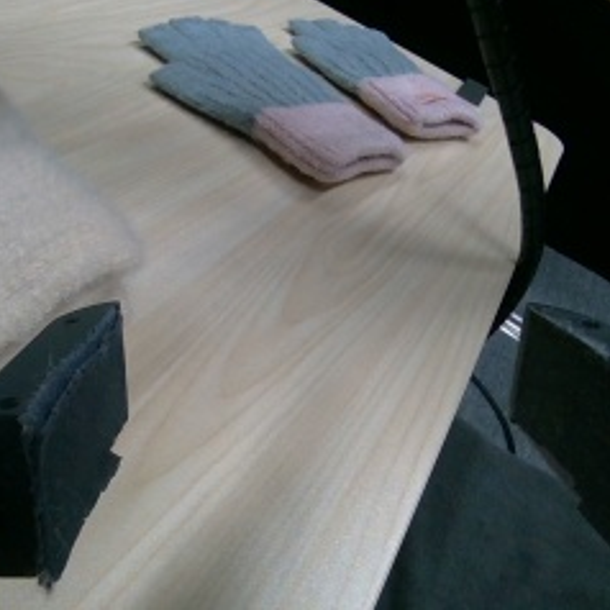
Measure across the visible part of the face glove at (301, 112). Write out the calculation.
Physical size ≈ 16.3 cm
Edges: (151, 26), (393, 166)
Size in the image = √((393 − 151)² + (166 − 26)²) = 280 px
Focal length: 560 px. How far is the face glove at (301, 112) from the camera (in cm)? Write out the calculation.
Distance = focal length × physical size / size in the image = 560 × 16.3 / 280 = 32.6 cm
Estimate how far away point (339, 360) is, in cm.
20.1
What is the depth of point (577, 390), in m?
0.082
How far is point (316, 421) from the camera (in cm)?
18.0
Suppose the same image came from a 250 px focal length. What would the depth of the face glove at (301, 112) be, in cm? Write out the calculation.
Distance = focal length × physical size / size in the image = 250 × 16.3 / 280 = 14.6 cm
